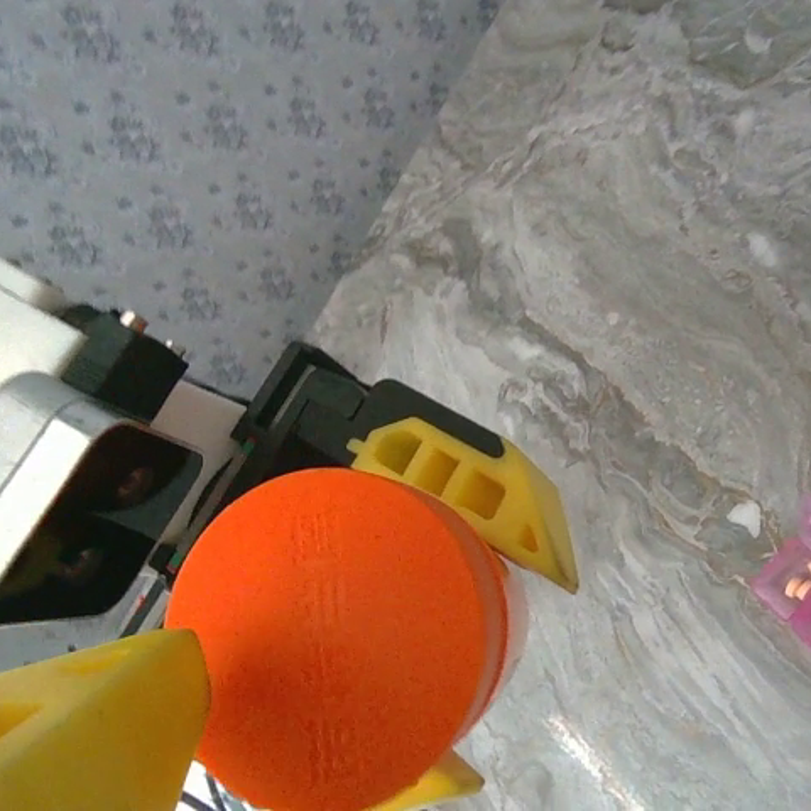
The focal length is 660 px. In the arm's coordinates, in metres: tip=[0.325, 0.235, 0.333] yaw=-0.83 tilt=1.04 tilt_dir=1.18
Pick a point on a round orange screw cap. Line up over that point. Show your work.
Round orange screw cap: at (340, 598)
Where the gripper would land: (513, 656)
Gap right in the picture ≈ -0.019 m
Gap up in the picture ≈ 0.008 m
Picture right, in the arm's axes = (cos(yaw), sin(yaw)) = (cos(-0.83), sin(-0.83)) = (0.675, -0.738)
Picture up, in the arm's axes = (-sin(yaw), cos(yaw)) = (0.738, 0.675)
Move = gap right × picture right + gap up × picture up = -0.019 × (0.675, -0.738) + 0.008 × (0.738, 0.675) = (-0.007, 0.019) m
Goal = tip + move = (0.325, 0.235) + (-0.007, 0.019) = (0.318, 0.254) m
Length of the move = √((-0.007)² + 0.019²) = 0.02025 m
Lined up to begin with (within 0.02 m)? 0.02025 ≥ 0.02, so no
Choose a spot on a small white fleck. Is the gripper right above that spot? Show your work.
Small white fleck: at (745, 514)
Where the gripper would land: (513, 656)
Gap right in the picture ≈ -0.049 m, ignoring height (the point only appears right of the landing spot because of the viewpoint)
Gap up in the picture ≈ 0.103 m
Picture right, in the arm's axes = (cos(yaw), sin(yaw)) = (cos(-0.83), sin(-0.83)) = (0.675, -0.738)
Picture up, in the arm's axes = (-sin(yaw), cos(yaw)) = (0.738, 0.675)
Move = gap right × picture right + gap up × picture up = -0.049 × (0.675, -0.738) + 0.103 × (0.738, 0.675) = (0.043, 0.106) m
Goal = tip + move = (0.325, 0.235) + (0.043, 0.106) = (0.368, 0.341) m
Length of the move = √(0.043² + 0.106²) = 0.114 m
Lined up (within 0.02 m)? 0.114 ≥ 0.02, so no
